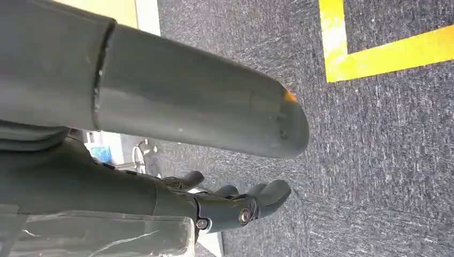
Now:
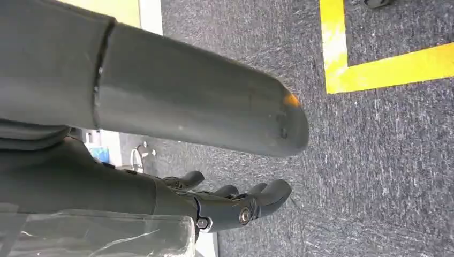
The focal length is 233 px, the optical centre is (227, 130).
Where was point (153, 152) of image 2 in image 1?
[154, 149]
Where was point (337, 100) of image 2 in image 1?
[338, 88]
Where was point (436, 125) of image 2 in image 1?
[438, 109]
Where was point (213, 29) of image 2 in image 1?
[211, 22]
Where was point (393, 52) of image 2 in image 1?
[394, 37]
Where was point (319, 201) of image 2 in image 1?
[322, 191]
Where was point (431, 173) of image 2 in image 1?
[434, 157]
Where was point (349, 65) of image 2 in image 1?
[349, 53]
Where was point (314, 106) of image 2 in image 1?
[315, 96]
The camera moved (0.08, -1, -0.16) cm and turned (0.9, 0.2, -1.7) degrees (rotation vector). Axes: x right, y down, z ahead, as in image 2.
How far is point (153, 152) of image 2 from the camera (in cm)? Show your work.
Same point in image 1: (154, 149)
Lens distortion: small
With the camera's turn undone = (154, 149) rotated by (-0.9, -0.2, 1.7) degrees = (152, 151)
Disparity in x = 152 - 153 = -1 px, too small to triangulate
Depth ≈ 143.5 cm
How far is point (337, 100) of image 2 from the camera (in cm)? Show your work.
Same point in image 1: (338, 88)
Lens distortion: small
With the camera's turn undone = (338, 88) rotated by (-0.9, -0.2, 1.7) degrees = (338, 95)
Disparity in y = 95 - 100 = -5 px, too small to triangulate
Depth ≈ 53.8 cm
